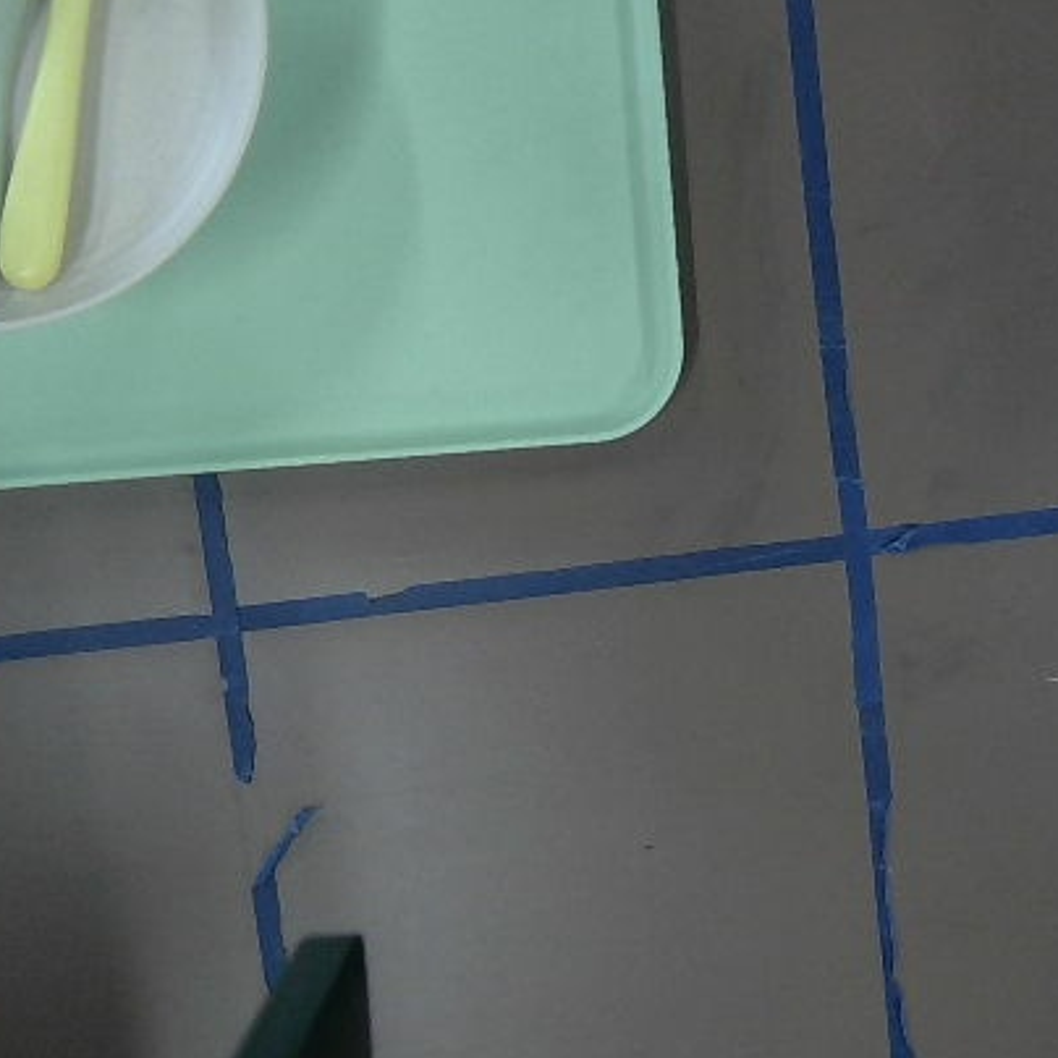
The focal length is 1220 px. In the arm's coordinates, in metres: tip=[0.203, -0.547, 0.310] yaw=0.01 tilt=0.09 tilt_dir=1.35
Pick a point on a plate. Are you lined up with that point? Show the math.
Plate: pixel (176, 69)
Where the gripper would land: (662, 654)
Gap right in the image ≈ -0.175 m
Gap up in the image ≈ 0.222 m
Image right, in the arm's axes = (cos(yaw), sin(yaw)) = (cos(0.01), sin(0.01)) = (1.000, 0.010)
Image up, in the arm's axes = (-sin(yaw), cos(yaw)) = (-0.010, 1.000)
Move = gap right * image right + gap up * image up = -0.175 * (1.000, 0.010) + 0.222 * (-0.010, 1.000) = (-0.177, 0.220) m
New position = tip + move = (0.203, -0.547) + (-0.177, 0.220) = (0.026, -0.327) m
Length of the move = sqrt((-0.177)^2 + 0.220^2) = 0.282 m
Lined up (within 0.02 m)? 0.282 >= 0.02, so no
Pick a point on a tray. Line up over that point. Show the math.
Tray: pixel (433, 265)
Where the gripper would land: (662, 654)
Gap right in the image ≈ -0.084 m
Gap up in the image ≈ 0.150 m
Image right, in the arm's axes = (cos(yaw), sin(yaw)) = (cos(0.01), sin(0.01)) = (1.000, 0.010)
Image up, in the arm's axes = (-sin(yaw), cos(yaw)) = (-0.010, 1.000)
Move = gap right * image right + gap up * image up = -0.084 * (1.000, 0.010) + 0.150 * (-0.010, 1.000) = (-0.086, 0.149) m
New position = tip + move = (0.203, -0.547) + (-0.086, 0.149) = (0.117, -0.398) m
Length of the move = sqrt((-0.086)^2 + 0.149^2) = 0.172 m
Lined up to begin with (within 0.02 m)? 0.172 >= 0.02, so no
